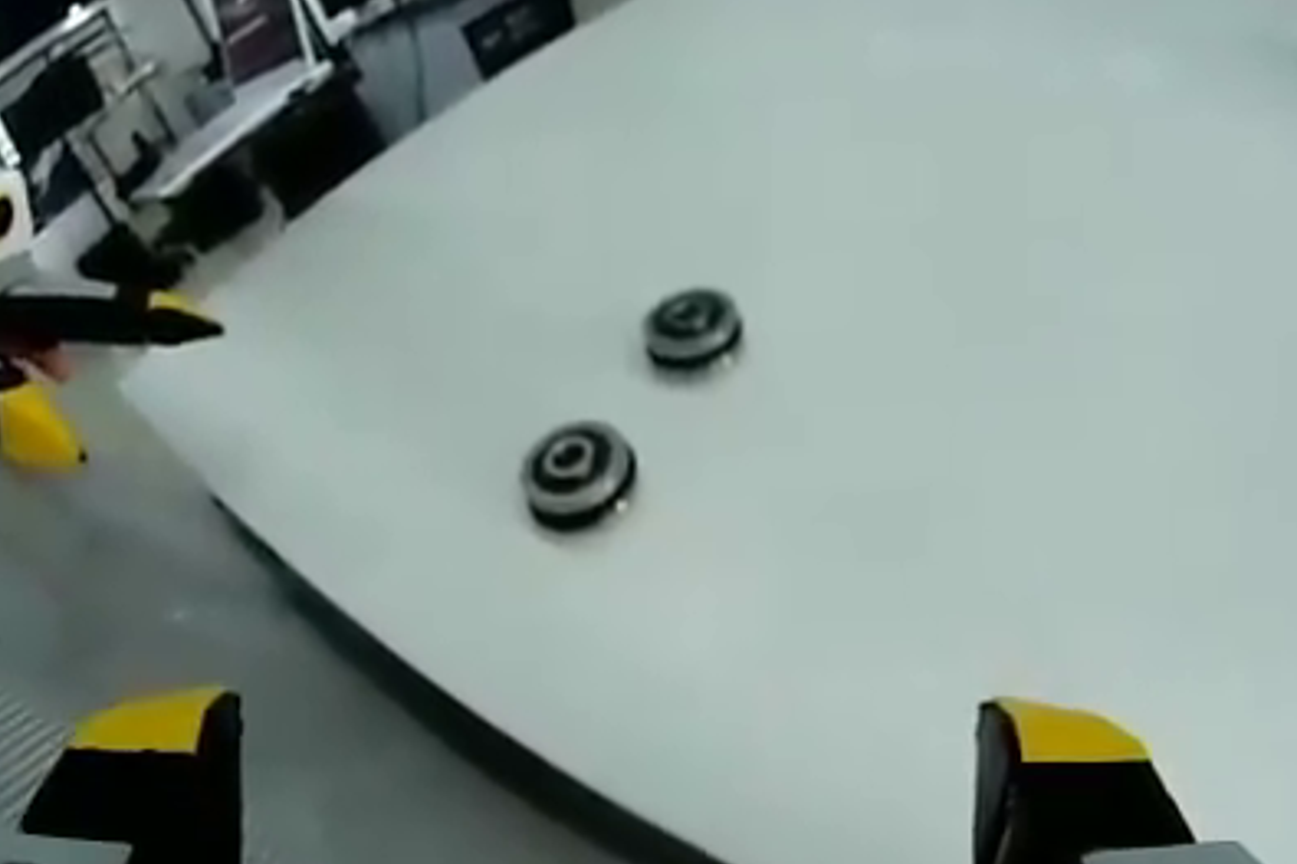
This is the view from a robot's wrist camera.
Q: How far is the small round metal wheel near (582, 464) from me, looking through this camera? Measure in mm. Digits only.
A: 247
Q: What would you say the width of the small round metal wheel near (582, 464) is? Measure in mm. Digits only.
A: 43
